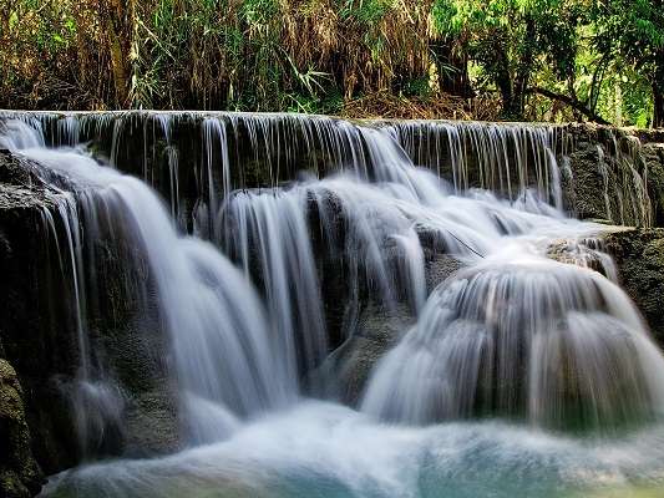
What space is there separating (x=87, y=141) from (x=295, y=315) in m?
2.17

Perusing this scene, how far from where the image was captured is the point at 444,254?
18.4ft

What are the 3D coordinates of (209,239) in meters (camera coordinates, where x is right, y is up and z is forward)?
(-0.97, 0.07, 5.65)

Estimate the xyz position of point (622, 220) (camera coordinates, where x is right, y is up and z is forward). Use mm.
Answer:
(3417, 330, 8337)

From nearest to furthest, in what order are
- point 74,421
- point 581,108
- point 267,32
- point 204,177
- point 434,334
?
point 74,421 < point 434,334 < point 204,177 < point 267,32 < point 581,108

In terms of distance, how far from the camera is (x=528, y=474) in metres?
3.74

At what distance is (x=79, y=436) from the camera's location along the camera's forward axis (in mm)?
3948

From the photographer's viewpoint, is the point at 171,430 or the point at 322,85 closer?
the point at 171,430

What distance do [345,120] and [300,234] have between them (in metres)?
1.67

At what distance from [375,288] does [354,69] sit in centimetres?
586

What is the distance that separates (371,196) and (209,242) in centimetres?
149

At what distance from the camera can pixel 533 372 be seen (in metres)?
4.50

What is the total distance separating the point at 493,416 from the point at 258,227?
7.74ft

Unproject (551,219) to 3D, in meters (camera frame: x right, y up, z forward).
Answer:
(2.26, 0.30, 7.30)

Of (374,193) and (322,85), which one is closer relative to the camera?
(374,193)

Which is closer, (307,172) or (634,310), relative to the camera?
(634,310)

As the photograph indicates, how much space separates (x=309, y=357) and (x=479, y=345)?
1367 millimetres

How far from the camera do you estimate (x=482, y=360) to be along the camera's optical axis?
461 cm

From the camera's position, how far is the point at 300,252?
5638 mm

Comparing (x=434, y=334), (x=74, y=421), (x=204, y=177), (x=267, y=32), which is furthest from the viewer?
(x=267, y=32)

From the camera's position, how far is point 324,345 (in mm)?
5477

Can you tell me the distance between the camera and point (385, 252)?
5.58 metres

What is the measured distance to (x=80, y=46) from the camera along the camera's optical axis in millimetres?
9037
